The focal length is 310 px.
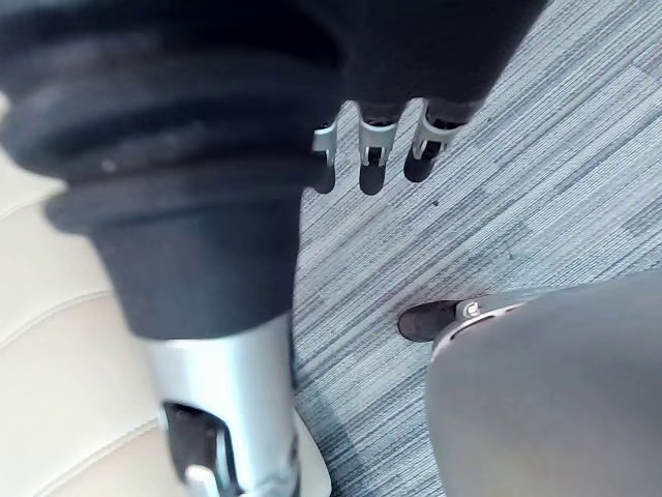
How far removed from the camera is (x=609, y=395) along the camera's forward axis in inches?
3.49

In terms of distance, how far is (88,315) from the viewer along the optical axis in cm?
39.6

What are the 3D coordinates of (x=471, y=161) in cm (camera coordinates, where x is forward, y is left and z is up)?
(62.7, -30.0, 20.0)

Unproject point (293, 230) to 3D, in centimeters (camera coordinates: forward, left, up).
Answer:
(6.2, 0.6, 0.6)

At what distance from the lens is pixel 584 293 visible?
0.129 meters

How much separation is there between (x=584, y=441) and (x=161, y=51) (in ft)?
0.450

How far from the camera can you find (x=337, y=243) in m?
0.691

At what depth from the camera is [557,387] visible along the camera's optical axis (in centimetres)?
10.5

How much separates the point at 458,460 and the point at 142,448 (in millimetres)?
341

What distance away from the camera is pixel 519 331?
0.136 m

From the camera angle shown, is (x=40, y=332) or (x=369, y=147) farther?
(x=40, y=332)

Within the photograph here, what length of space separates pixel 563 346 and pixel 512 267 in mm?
514

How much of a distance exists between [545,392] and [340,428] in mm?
576

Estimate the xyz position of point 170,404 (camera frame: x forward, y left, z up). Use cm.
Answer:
(6.2, 3.0, -2.9)

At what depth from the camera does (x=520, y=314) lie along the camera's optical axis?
148mm

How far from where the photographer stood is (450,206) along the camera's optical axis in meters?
0.622

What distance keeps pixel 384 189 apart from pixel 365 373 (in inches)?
15.17

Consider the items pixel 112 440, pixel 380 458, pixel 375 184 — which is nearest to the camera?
pixel 375 184

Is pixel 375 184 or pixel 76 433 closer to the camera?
pixel 375 184

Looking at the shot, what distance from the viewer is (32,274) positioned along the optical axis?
428 millimetres

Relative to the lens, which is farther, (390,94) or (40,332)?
(40,332)

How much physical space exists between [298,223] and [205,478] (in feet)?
0.182

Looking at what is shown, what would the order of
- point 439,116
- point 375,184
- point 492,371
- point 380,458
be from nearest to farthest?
point 439,116 → point 492,371 → point 375,184 → point 380,458
